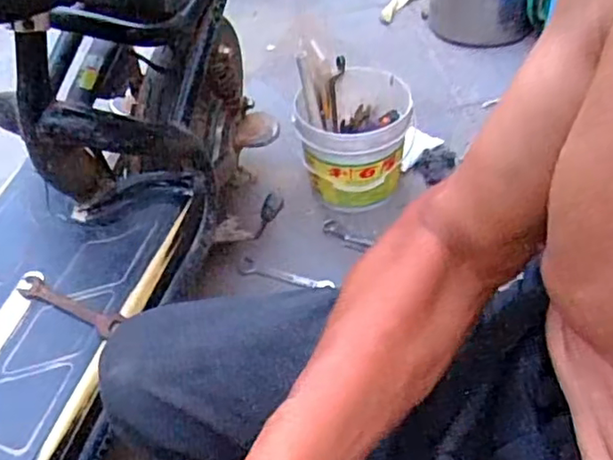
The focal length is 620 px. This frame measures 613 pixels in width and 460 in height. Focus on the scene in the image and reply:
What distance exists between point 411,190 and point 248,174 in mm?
317

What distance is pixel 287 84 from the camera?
1110 mm

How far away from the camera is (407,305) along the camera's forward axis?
375 millimetres

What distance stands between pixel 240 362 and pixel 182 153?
23.07 inches

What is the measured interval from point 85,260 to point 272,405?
36.1cm

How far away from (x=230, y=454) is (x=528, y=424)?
221mm

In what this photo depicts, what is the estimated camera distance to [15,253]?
710 mm

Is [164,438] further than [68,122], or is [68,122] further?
[68,122]

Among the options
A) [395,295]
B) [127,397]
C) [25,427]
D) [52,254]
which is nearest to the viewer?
[395,295]

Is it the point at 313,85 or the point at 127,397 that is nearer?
the point at 127,397

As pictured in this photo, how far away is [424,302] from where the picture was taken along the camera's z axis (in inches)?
14.94

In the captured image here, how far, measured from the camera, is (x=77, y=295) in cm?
68.9

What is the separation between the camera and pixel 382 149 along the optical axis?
1.08m

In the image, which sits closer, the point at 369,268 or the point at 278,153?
the point at 369,268

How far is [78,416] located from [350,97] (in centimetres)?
78.8

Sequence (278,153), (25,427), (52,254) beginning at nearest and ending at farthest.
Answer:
(25,427), (52,254), (278,153)

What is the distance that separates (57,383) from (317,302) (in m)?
0.31

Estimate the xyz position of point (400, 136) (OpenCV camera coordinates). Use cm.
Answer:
(16.0, -15.8, 106.9)

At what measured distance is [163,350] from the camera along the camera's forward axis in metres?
0.47

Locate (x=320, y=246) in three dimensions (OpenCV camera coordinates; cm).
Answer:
(2.5, 2.9, 110.3)

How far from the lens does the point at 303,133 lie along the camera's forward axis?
42.67 inches

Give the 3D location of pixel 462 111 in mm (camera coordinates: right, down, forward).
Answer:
(365, -277, 1489)

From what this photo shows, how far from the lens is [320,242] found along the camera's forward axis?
1112mm
